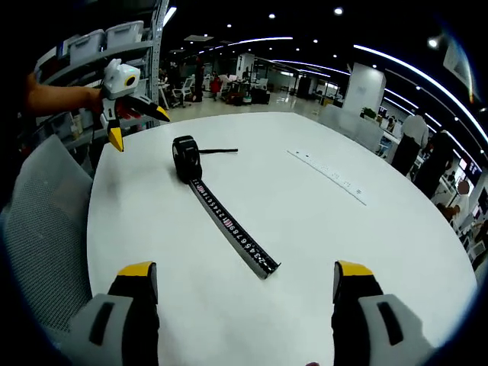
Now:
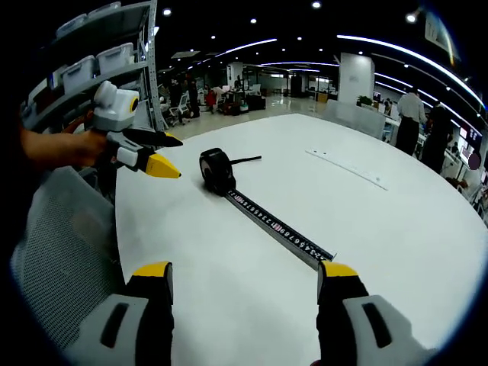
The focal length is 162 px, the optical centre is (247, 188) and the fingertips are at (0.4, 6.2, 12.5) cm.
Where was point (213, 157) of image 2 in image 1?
[183, 144]
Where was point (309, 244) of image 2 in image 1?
[255, 246]
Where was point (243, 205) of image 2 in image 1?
[202, 195]
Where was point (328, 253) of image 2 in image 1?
[273, 260]
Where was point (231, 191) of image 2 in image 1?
[196, 180]
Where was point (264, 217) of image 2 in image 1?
[218, 211]
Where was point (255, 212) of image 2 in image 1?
[212, 204]
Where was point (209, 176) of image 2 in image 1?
[177, 162]
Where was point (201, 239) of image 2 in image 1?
[156, 223]
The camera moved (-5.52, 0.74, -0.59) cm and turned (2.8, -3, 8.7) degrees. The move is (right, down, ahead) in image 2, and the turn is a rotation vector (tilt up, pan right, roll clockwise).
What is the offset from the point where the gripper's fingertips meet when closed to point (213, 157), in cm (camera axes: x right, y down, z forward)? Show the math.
Same point in image 1: (183, 144)
Lens distortion: too large to triangulate
Depth ≈ 30.7 cm
Right of the camera = (x - centre x) * depth / focal length = (213 - 247) * 30.7 / 162 = -6.4 cm
Down from the camera = (y - centre y) * depth / focal length = (157 - 188) * 30.7 / 162 = -5.9 cm
From the fingertips = (right, down, depth) - fingertips = (-6.4, -5.9, 30.7) - (0.4, 6.2, 12.5) = (-6.8, -12.1, 18.2) cm
Between the fingers? no
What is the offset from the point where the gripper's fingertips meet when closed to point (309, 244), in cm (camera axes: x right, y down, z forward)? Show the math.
Same point in image 1: (255, 246)
Lens distortion: too large to triangulate
Depth ≈ 21.5 cm
Right of the camera ≈ 9.1 cm
Down from the camera ≈ 8.3 cm
From the fingertips = (right, down, depth) - fingertips = (9.1, 8.3, 21.5) - (0.4, 6.2, 12.5) = (8.7, 2.1, 9.0) cm
Between the fingers? no
